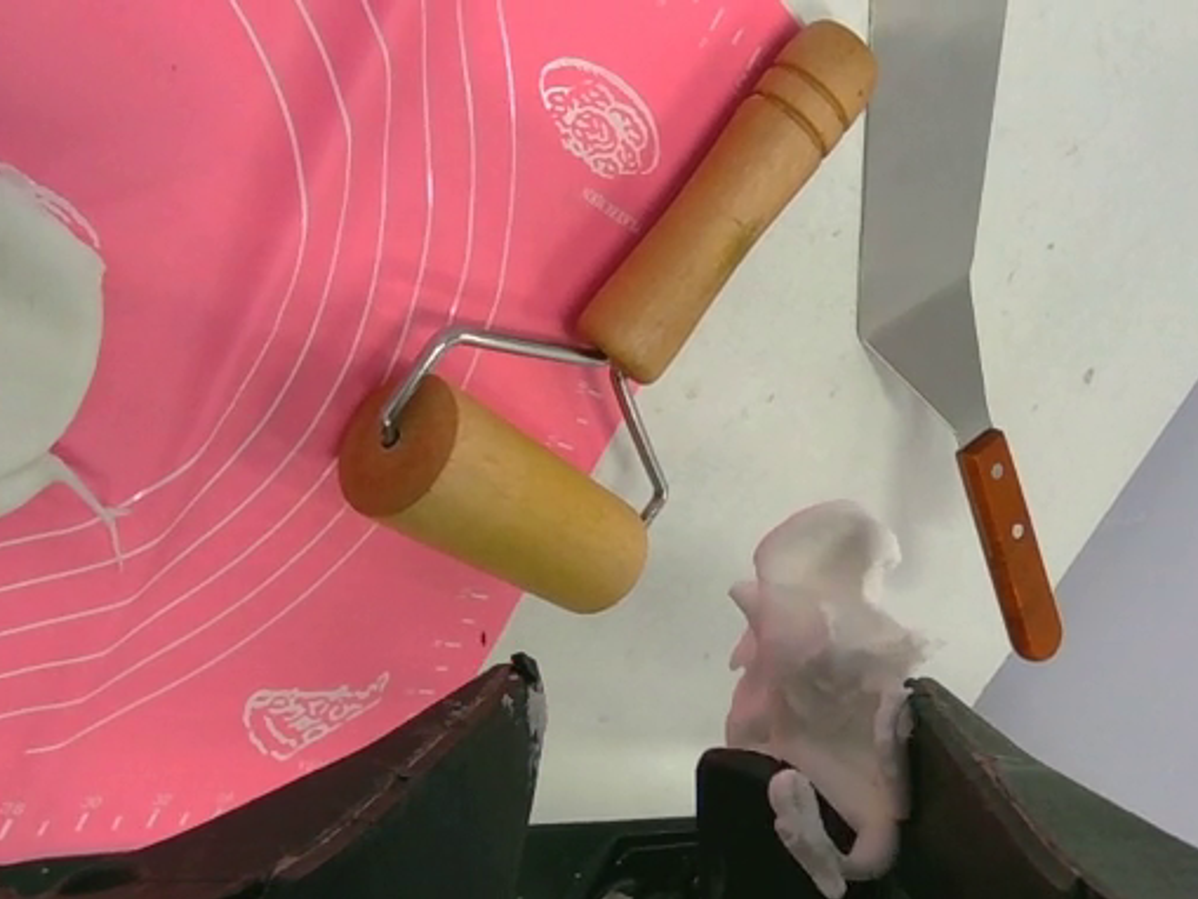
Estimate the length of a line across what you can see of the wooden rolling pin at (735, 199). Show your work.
True size ≈ 2.5 cm
Opposite edges: (698, 171), (769, 225)
Size in pixels = sqrt((769 - 698)^2 + (225 - 171)^2) = 89 px
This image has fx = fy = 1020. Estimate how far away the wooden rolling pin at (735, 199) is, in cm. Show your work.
Depth = focal length * true size / size in pixels = 1020 * 2.5 / 89 = 28.7 cm
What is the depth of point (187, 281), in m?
0.219
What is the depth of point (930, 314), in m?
0.431
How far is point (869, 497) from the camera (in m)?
0.488
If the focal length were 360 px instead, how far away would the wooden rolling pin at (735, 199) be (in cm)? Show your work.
Depth = focal length * true size / size in pixels = 360 * 2.5 / 89 = 10.1 cm
